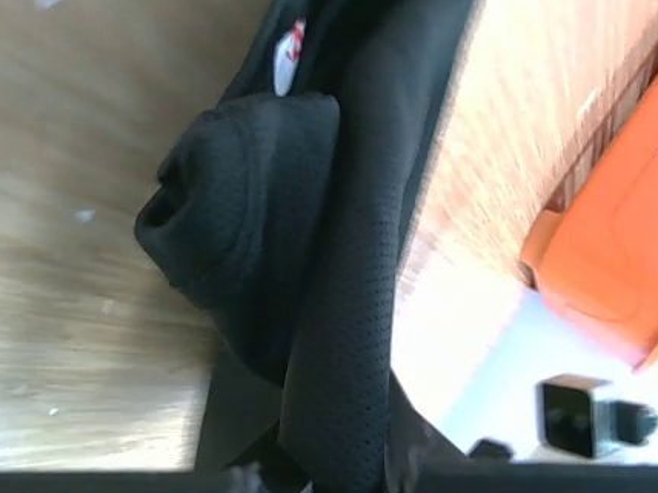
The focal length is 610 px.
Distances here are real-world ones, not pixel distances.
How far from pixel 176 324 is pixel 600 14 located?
370 millimetres

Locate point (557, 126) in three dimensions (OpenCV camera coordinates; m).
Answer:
(0.186, -0.097, 0.489)

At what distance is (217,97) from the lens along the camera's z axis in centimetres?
19.5

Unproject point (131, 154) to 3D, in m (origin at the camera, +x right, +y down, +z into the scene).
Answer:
(-0.057, -0.026, 0.181)

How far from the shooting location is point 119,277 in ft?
0.663

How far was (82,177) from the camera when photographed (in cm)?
17.2

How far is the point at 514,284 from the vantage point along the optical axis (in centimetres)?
67.0

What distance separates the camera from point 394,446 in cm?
9.0

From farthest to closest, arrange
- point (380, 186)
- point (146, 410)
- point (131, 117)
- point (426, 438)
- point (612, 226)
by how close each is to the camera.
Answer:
point (612, 226) > point (146, 410) > point (131, 117) > point (380, 186) > point (426, 438)

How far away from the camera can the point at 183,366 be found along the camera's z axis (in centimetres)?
25.5

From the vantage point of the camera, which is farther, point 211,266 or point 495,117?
point 495,117

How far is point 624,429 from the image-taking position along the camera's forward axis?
305 millimetres

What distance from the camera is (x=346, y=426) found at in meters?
0.092

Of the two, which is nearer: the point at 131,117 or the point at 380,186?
the point at 380,186

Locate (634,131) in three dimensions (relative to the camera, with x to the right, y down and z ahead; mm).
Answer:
(298, -113, 580)

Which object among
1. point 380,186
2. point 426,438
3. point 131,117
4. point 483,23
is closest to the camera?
point 426,438

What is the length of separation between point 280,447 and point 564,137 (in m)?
0.496

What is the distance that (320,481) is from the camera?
76 millimetres

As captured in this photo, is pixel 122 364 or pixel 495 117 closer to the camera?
pixel 122 364

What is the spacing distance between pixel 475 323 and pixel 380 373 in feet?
1.774

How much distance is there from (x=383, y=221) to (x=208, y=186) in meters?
0.036

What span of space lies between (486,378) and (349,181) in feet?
2.429

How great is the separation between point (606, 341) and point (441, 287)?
11.21 inches
